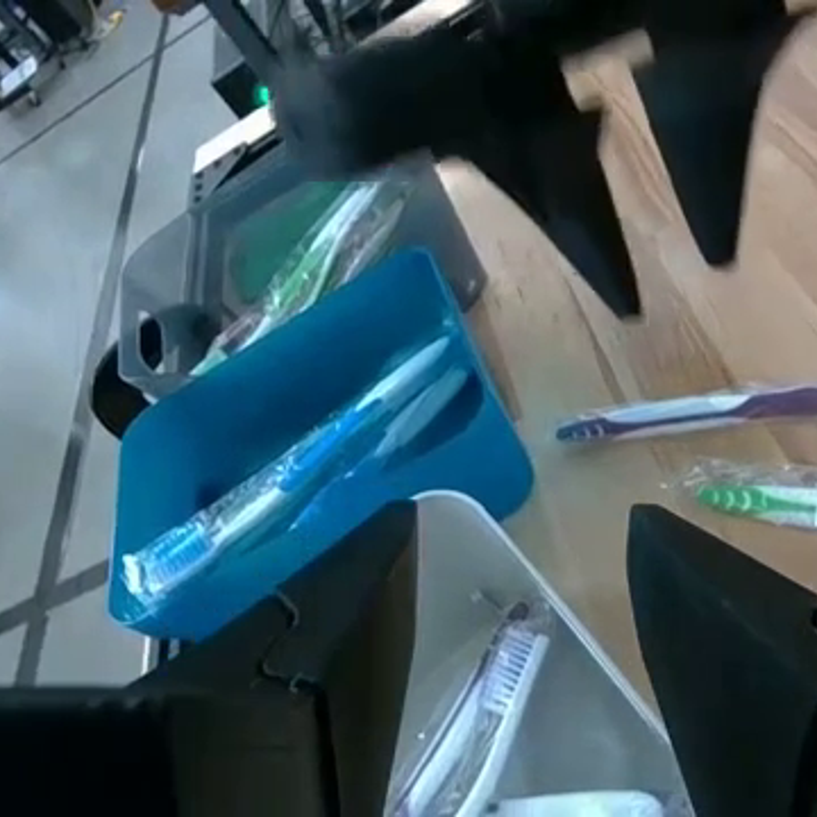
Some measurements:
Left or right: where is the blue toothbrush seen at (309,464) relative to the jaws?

Left.

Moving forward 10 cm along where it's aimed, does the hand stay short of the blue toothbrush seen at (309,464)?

Yes.

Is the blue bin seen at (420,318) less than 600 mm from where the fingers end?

Yes.

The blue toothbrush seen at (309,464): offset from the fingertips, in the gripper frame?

Left by 8.5 cm / down by 7.9 cm / forward by 20.9 cm.

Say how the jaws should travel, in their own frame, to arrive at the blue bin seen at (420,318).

Left by 3.8 cm / down by 2.6 cm / forward by 27.2 cm.

